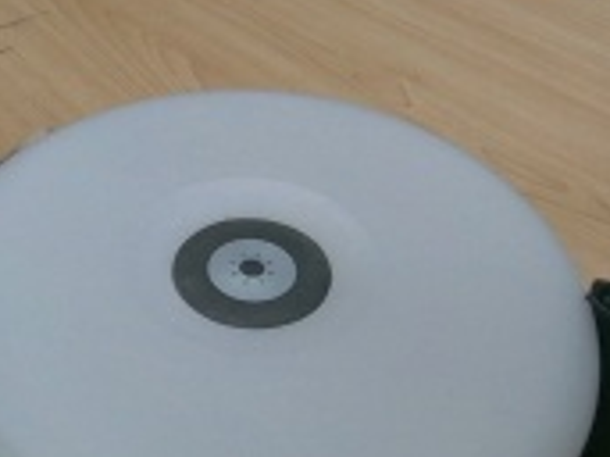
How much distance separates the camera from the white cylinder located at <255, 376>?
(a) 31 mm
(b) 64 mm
b

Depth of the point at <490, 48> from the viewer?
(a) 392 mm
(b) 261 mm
a

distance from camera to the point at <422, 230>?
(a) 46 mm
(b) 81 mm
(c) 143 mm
b

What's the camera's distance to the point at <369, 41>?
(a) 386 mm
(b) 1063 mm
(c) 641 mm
a

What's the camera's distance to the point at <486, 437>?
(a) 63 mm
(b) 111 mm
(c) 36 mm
a

